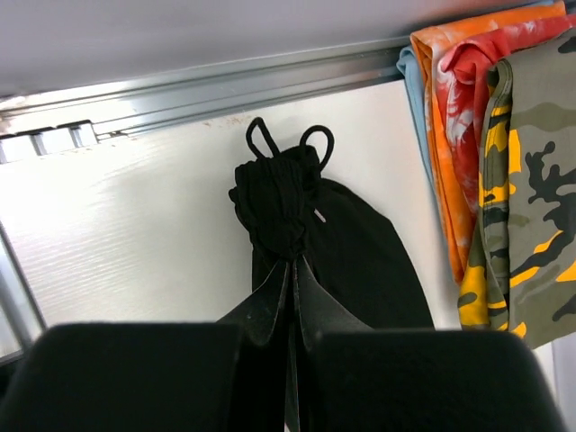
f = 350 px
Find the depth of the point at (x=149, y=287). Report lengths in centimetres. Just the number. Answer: 33.4
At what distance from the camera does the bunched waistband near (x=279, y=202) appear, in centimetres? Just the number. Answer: 31.1
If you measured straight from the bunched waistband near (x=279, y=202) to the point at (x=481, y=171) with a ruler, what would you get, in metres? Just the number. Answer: 0.234
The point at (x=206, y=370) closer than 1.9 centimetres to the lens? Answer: No
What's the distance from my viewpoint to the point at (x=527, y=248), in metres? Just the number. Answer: 0.404
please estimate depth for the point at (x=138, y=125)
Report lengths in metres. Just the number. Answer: 0.325
